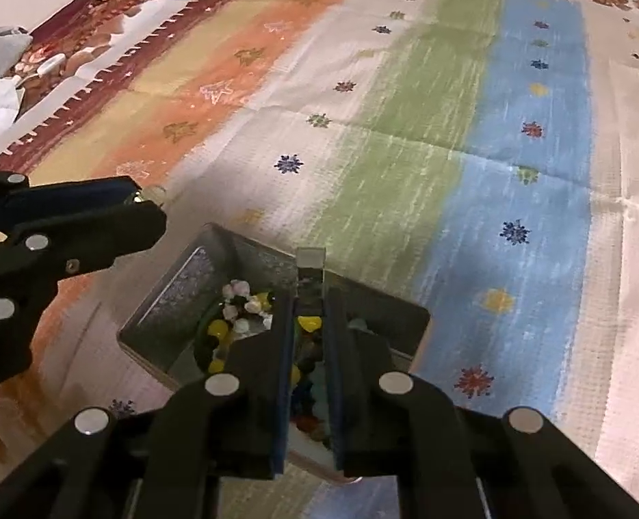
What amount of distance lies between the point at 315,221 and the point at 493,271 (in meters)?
0.135

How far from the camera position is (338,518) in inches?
7.93

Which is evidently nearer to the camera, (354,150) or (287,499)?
(287,499)

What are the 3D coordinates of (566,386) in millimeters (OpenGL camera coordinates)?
(150, -83, -219)

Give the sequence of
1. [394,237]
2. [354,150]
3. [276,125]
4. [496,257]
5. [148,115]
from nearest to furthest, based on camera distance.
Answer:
1. [496,257]
2. [394,237]
3. [354,150]
4. [276,125]
5. [148,115]

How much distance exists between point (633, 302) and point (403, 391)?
260 millimetres

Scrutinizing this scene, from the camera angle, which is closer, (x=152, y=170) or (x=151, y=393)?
(x=151, y=393)

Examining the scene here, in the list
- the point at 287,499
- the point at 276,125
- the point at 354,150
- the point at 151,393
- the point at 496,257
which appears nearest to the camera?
the point at 287,499

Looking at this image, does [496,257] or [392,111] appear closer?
[496,257]

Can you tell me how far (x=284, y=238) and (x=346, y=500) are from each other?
0.612 ft

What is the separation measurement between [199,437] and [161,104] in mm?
429

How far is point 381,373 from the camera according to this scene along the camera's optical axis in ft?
0.290

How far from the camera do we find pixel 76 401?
25.1 cm

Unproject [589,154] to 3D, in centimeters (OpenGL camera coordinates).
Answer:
(24.2, 8.5, -31.0)

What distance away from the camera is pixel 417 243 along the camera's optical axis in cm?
29.4

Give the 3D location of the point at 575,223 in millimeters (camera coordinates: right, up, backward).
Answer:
(197, 22, -279)

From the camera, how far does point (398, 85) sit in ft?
1.261

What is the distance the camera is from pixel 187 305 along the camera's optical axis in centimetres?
24.9

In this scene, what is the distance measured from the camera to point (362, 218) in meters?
0.311

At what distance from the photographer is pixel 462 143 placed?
334 millimetres

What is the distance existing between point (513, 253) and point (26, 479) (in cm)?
29.6

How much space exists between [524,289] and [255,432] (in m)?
0.240

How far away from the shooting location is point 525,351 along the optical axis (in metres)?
0.237
